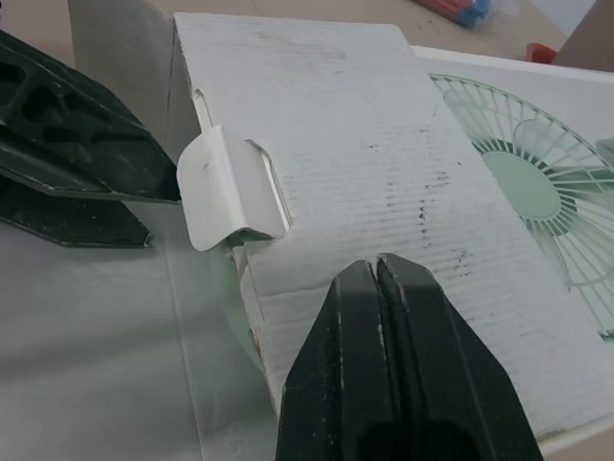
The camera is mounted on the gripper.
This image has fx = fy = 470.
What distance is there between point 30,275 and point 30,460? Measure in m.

0.061 m

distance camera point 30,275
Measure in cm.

16.9 cm

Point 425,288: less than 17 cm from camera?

yes

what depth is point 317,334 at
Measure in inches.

2.9 in

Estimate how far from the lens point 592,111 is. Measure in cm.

20.1 cm

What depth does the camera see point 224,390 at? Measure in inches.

6.5 in

